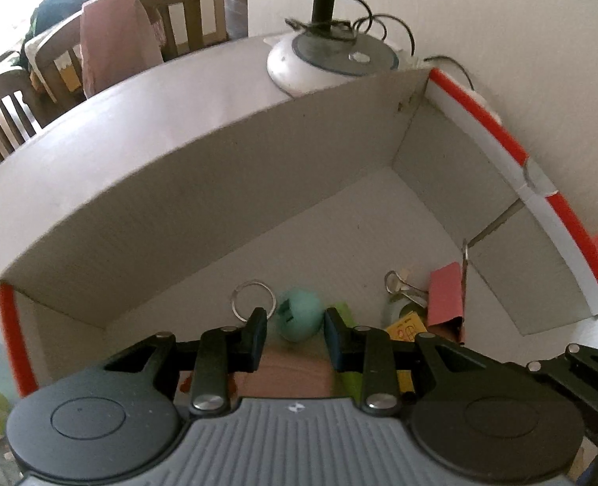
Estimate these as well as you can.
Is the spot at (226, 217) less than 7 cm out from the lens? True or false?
False.
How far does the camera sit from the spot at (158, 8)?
49.7 cm.
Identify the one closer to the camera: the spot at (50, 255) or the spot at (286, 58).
The spot at (50, 255).
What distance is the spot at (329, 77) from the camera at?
25.9 cm.
